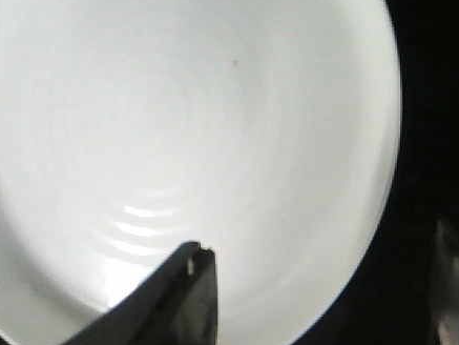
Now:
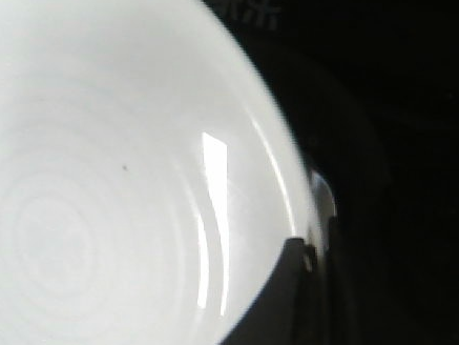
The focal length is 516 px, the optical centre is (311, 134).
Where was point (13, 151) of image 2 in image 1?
out of view
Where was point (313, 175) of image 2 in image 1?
out of view
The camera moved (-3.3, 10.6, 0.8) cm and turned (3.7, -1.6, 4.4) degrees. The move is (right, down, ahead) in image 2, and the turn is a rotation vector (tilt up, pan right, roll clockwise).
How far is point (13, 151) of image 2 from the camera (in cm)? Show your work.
Same point in image 1: out of view, so can't triangulate
Estimated depth ≈ 14.1 cm
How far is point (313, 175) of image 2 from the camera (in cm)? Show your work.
Same point in image 1: out of view, so can't triangulate
Estimated depth ≈ 16.8 cm
